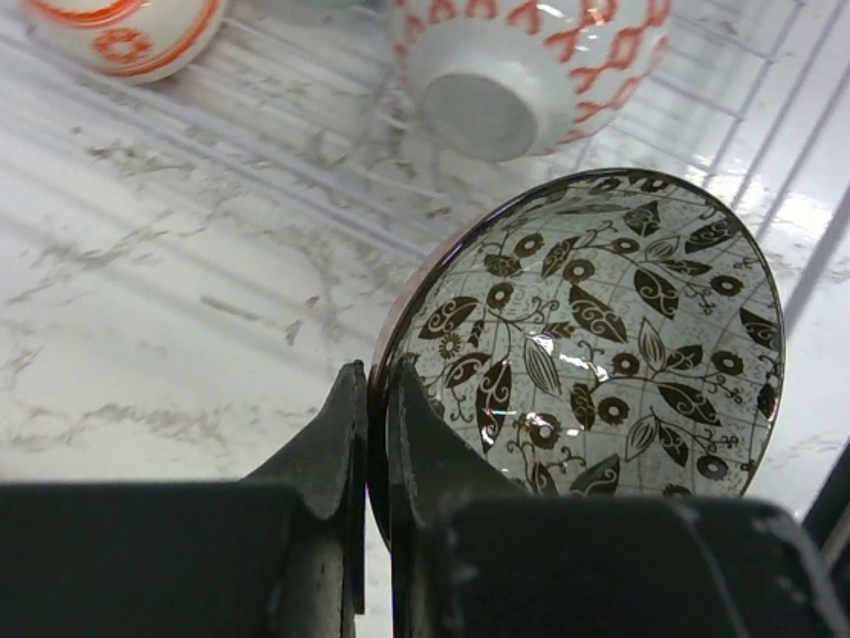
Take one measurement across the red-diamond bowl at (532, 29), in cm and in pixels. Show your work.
Physical size ≈ 10.5 cm
Edges: (393, 45), (665, 45)
Size in the image = 665 − 393 = 272 px
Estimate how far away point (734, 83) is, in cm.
31.2
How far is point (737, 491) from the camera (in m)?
0.17
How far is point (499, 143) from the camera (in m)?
0.24
